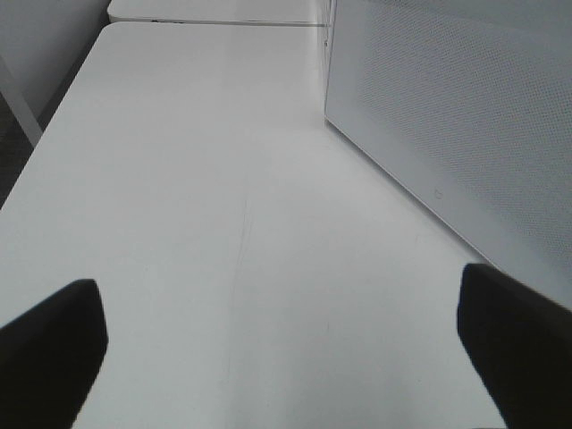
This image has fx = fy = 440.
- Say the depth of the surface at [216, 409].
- 13.3 in.
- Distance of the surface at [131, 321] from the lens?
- 15.1 in.
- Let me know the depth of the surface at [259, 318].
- 15.1 in.
